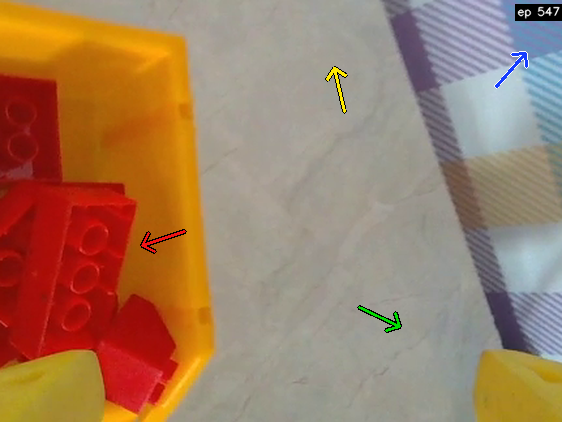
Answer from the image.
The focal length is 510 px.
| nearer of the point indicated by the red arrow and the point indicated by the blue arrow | the point indicated by the red arrow |
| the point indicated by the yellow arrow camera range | 416 millimeters |
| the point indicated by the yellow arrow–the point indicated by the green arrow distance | 226 millimeters |
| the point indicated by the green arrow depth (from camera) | 444 millimeters |
